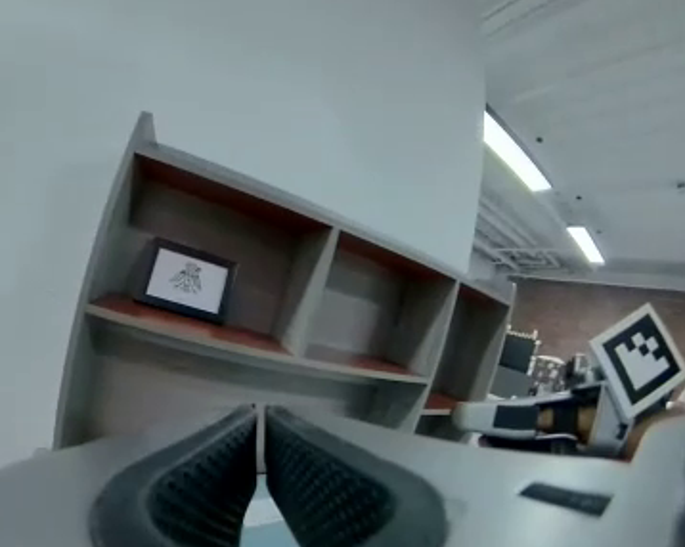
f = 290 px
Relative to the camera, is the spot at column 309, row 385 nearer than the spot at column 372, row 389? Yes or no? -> yes
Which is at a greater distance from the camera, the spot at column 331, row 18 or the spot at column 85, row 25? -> the spot at column 331, row 18
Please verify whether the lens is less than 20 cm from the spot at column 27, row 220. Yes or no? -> no
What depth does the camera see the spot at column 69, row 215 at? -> 32.5 cm
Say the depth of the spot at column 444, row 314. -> 61.6 cm
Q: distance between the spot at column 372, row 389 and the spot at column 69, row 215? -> 71.7 cm
